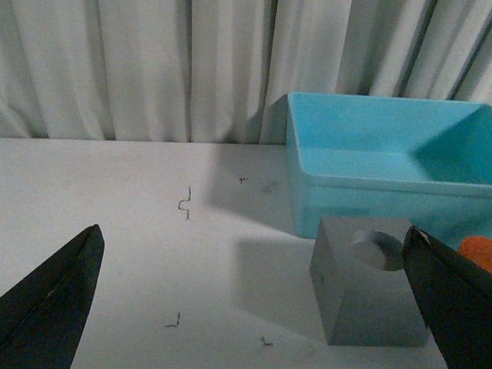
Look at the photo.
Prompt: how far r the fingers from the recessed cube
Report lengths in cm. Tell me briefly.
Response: The recessed cube lies roughly 25.0 centimetres from the fingertips.

